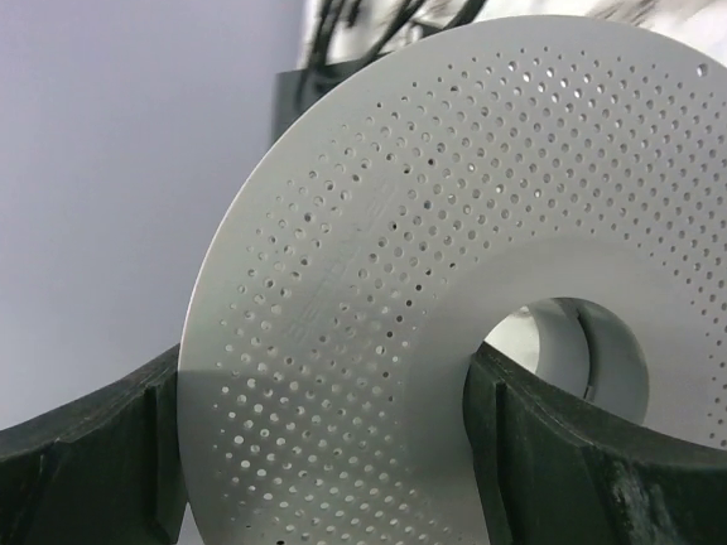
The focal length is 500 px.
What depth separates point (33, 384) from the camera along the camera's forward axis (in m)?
0.643

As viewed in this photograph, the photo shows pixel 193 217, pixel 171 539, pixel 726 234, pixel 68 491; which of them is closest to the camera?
pixel 68 491

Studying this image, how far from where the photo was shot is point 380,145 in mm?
110

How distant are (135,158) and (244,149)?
0.139 meters

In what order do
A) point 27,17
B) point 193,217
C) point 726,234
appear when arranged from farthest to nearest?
point 193,217 → point 27,17 → point 726,234

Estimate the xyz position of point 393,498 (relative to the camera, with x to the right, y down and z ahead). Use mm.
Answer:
(7, 55, 119)

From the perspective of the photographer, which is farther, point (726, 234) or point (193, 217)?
point (193, 217)

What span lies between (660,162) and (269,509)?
0.128 meters

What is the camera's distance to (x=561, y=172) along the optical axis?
0.118m

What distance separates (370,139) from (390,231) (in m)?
0.021

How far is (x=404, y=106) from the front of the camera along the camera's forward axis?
110mm

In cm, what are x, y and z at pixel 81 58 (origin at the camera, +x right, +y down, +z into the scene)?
(-32.9, -24.9, 57.3)

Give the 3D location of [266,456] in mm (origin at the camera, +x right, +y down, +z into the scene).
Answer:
(-22, 43, 114)

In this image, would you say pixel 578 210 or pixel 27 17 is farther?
pixel 27 17

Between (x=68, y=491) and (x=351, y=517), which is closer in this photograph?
(x=68, y=491)

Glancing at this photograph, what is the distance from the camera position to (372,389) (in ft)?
0.377

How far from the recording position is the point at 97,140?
602mm

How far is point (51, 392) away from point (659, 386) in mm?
739

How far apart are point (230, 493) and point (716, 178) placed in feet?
0.475

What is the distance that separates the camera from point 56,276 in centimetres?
62.1

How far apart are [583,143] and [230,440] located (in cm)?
10.8

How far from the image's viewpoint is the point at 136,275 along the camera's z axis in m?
0.663

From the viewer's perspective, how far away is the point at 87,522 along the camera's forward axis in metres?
0.074
